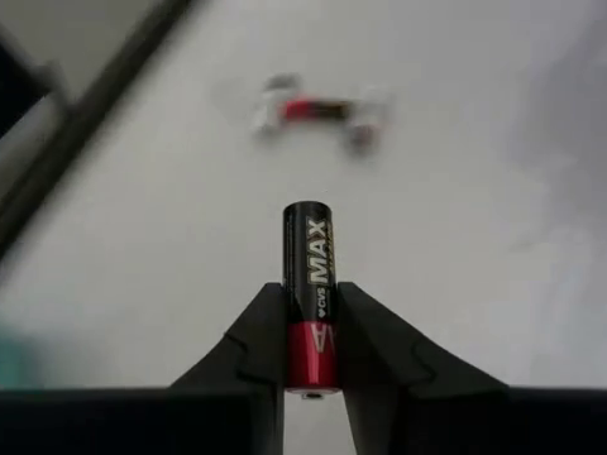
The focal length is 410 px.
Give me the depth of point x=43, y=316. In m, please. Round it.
0.26 m
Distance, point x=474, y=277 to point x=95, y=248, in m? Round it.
0.24 m
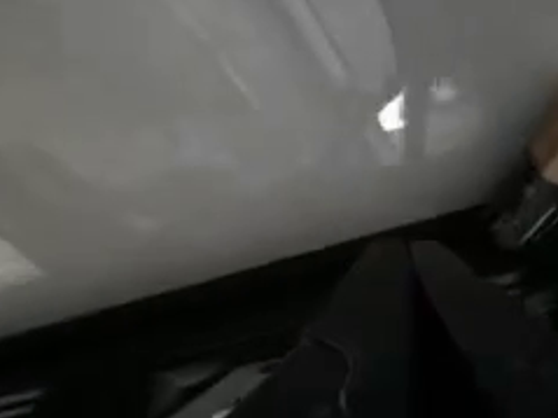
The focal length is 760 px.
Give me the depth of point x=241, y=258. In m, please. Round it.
0.17 m
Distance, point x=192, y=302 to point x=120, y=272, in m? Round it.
0.02 m
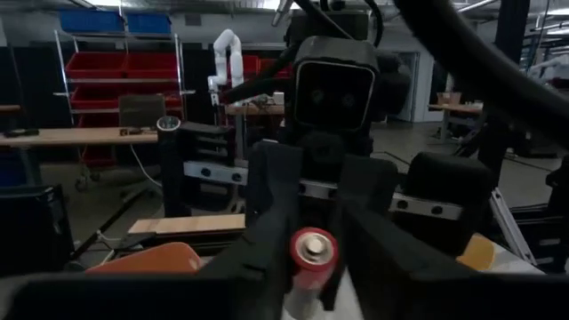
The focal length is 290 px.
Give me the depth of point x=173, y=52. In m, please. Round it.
3.33 m
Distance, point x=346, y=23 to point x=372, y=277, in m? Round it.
0.18 m
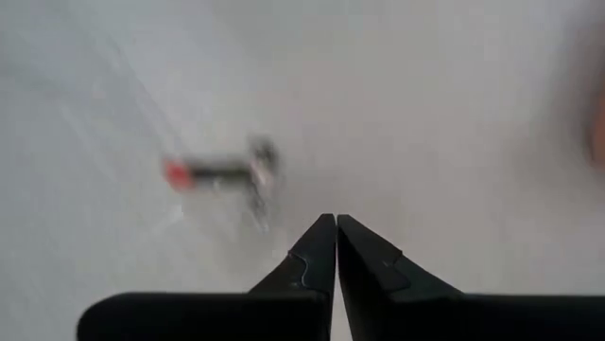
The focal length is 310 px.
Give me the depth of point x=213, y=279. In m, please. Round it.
0.20 m
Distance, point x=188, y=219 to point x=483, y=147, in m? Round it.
0.19 m
